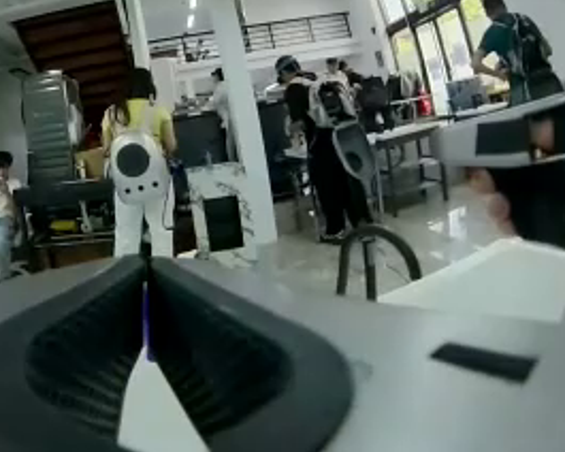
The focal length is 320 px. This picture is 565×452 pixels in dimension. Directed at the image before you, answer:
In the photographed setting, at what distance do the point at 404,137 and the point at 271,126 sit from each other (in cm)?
130.6

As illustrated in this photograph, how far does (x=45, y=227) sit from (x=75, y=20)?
2.372 meters

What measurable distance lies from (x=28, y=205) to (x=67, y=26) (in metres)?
2.174

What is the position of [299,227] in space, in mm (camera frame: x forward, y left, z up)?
(3483, -168, -12)

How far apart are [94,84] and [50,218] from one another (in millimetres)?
2008

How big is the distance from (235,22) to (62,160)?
88.90 inches

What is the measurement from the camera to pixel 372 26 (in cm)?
595.7

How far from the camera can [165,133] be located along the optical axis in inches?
75.07

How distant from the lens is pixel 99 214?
2.722 meters

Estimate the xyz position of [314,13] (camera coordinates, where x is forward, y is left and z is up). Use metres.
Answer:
(5.545, -0.900, 3.864)

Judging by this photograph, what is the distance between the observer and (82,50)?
9.705 ft

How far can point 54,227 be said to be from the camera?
100.20 inches

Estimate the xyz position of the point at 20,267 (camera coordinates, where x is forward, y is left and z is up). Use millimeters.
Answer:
(2358, 2203, -565)

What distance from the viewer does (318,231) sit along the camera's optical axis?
314.8cm

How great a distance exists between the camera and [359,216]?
2.958 metres

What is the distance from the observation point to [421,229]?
304.8 centimetres

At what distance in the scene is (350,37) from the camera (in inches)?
235.20

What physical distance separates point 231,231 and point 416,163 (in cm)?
226.3
